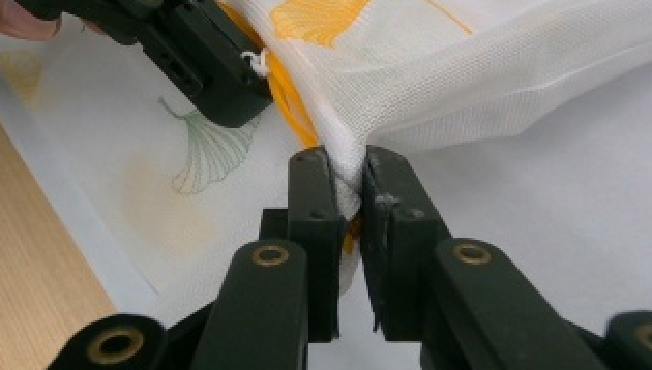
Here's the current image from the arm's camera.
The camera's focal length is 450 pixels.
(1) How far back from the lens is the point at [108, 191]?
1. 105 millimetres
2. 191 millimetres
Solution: 2.
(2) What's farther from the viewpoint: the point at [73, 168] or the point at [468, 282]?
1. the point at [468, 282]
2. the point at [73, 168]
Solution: 2.
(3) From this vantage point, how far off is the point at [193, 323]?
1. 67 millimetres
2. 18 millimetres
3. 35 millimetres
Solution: 1.
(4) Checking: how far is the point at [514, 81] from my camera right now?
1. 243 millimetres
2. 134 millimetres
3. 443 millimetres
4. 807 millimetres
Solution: 2.
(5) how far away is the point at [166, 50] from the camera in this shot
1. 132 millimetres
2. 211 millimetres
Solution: 1.
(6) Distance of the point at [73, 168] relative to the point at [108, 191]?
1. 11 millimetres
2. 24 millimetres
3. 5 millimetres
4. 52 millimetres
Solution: 2.
